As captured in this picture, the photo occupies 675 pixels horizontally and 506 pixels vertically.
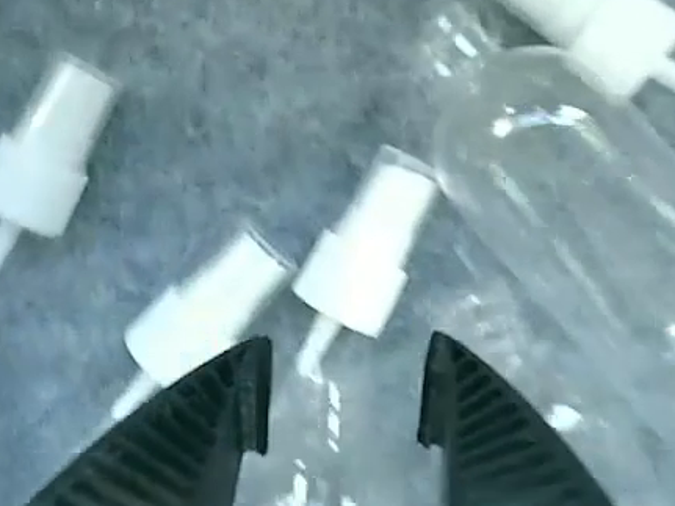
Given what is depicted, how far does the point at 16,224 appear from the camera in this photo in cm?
17.0

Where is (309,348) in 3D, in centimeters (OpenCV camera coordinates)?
(-0.7, 2.4, 18.0)

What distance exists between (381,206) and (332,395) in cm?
5.3

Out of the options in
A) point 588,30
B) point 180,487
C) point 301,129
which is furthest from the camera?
point 301,129

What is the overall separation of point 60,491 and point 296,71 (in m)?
0.12

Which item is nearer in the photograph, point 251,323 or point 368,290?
point 368,290

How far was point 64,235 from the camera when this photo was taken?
18.3cm

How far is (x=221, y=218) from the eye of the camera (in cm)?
17.9

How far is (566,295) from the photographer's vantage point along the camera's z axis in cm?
17.3

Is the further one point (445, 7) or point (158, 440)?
point (445, 7)

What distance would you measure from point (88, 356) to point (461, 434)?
117 millimetres

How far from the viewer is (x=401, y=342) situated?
178 millimetres

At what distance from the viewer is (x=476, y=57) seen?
0.17 meters

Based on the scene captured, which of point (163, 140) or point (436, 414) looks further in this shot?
point (163, 140)

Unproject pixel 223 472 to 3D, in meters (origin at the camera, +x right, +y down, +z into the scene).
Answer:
(-0.016, 0.032, 0.103)

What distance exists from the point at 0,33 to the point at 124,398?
0.328ft

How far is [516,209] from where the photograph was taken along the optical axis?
173 millimetres

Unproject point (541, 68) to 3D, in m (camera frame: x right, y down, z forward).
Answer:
(0.049, -0.044, 0.168)

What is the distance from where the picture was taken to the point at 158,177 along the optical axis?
0.590ft

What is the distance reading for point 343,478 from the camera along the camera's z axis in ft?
0.60

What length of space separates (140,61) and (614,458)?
0.15 m

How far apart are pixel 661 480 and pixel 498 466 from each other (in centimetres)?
10.1

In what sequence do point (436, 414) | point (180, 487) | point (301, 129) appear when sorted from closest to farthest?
1. point (180, 487)
2. point (436, 414)
3. point (301, 129)
